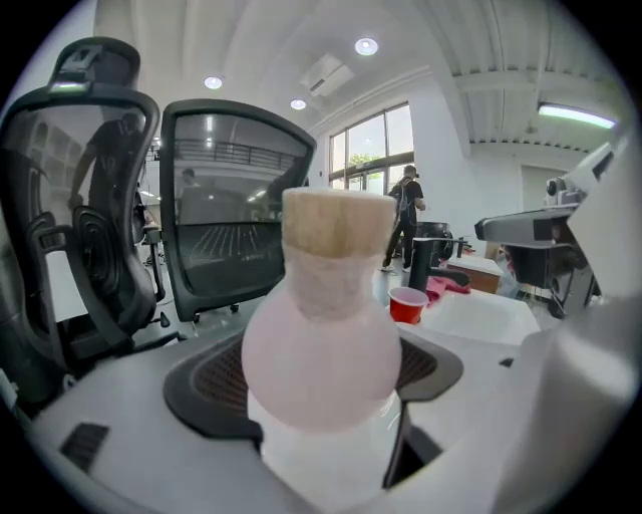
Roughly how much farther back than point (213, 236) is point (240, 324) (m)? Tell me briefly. 0.527m farther.
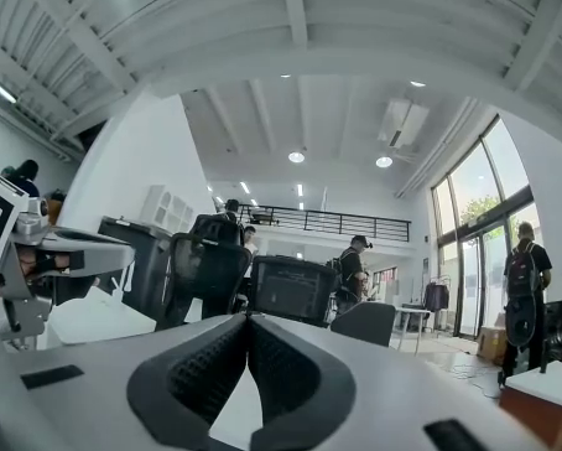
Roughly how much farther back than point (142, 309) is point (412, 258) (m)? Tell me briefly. 4.702m farther.
